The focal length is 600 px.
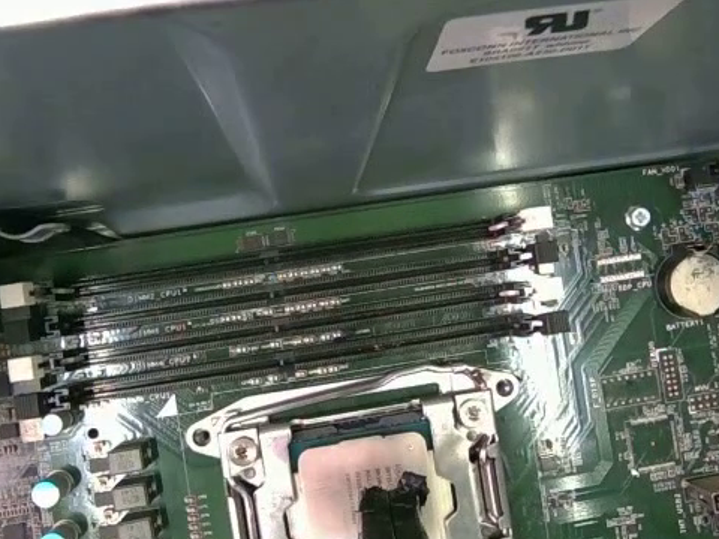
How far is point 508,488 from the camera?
0.187m

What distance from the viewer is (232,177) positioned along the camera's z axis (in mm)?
136

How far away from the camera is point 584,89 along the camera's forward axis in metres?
0.105

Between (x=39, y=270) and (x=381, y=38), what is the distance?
5.87 inches

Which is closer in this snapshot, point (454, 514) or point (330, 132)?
point (330, 132)

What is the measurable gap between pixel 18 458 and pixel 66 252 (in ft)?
0.211

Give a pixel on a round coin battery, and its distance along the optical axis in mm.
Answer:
[698,277], 189 mm

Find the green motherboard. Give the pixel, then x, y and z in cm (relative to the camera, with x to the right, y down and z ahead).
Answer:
(655, 409), at (9.6, 4.6, 19.2)

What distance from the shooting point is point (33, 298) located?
16.4 cm

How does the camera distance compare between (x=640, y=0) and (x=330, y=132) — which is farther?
(x=330, y=132)

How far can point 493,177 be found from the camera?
0.578ft

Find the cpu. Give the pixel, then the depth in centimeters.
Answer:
(363, 463), 17.6 centimeters

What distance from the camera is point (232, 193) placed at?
0.510 feet

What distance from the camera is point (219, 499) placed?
0.590 feet

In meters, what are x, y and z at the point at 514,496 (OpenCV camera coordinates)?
(0.049, 0.072, 0.187)

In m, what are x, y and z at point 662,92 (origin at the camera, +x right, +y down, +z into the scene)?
(0.058, -0.034, 0.115)

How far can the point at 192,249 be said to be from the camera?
0.183 meters

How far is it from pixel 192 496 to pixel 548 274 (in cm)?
12.7

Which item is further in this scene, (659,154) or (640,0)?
(659,154)

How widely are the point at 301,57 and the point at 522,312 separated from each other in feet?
0.423
